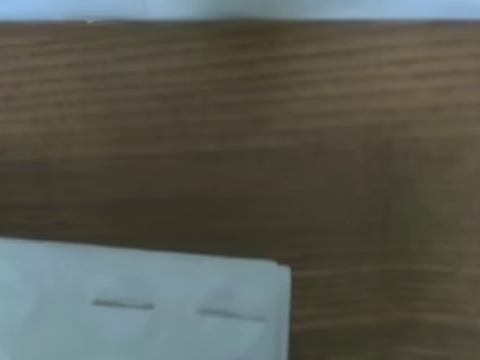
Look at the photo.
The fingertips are 14.9 centimeters off the tabletop.
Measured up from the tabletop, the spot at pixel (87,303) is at 9.1 centimeters.
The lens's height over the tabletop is 25.0 centimeters.
